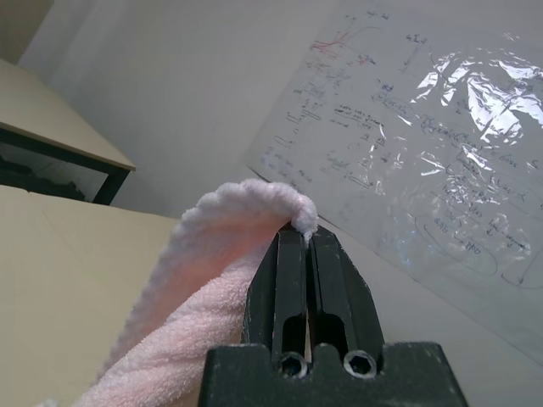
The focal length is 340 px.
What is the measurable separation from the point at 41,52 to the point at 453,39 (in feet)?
10.321

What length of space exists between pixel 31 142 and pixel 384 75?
141.4cm

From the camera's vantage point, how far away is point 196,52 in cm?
203.3

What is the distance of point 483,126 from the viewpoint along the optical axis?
128.5 centimetres

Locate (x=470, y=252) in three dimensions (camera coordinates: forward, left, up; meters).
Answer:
(1.211, -0.726, -0.181)

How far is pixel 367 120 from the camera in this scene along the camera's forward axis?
1.487 metres

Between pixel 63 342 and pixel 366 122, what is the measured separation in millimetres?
1377

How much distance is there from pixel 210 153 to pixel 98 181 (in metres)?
0.970

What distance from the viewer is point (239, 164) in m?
1.754

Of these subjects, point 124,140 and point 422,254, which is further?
point 124,140

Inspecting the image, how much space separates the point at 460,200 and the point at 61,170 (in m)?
2.589

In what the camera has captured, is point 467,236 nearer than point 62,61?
Yes

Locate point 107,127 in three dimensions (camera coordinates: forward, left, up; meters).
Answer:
(2.281, 1.117, 0.513)

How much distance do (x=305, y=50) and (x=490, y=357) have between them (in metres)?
1.526

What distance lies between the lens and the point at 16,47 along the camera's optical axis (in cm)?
259.2

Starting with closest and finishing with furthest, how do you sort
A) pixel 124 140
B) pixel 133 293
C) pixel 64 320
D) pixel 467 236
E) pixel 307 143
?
pixel 64 320
pixel 133 293
pixel 467 236
pixel 307 143
pixel 124 140

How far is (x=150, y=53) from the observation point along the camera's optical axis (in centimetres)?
221.1

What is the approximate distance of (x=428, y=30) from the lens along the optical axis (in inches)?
56.78

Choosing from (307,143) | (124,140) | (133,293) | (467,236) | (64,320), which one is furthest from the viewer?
(124,140)

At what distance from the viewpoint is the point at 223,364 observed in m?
0.063

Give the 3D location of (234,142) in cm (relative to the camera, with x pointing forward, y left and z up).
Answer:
(179.3, 18.9, 31.8)

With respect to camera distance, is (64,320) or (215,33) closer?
(64,320)

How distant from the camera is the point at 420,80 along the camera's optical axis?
142.0cm
